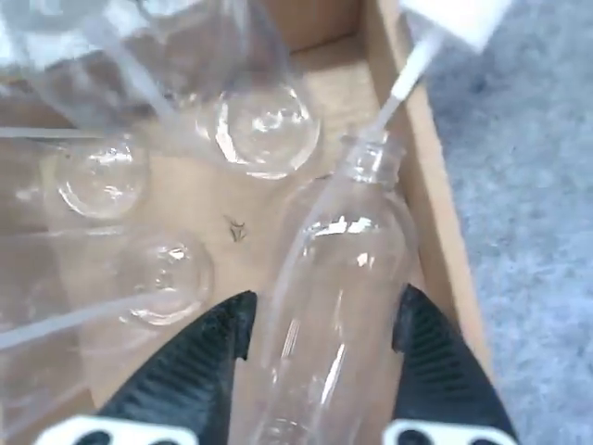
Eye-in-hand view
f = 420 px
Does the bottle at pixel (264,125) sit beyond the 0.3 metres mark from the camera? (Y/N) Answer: N.
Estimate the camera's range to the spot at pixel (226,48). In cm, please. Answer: 13.8 centimetres.
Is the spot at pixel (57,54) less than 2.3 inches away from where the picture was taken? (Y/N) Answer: N.
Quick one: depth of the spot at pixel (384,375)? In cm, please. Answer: Approximately 14.7 centimetres.
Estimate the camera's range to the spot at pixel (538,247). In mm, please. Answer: Close to 140 millimetres.
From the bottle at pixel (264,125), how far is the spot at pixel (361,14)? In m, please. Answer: The distance is about 0.050 metres.
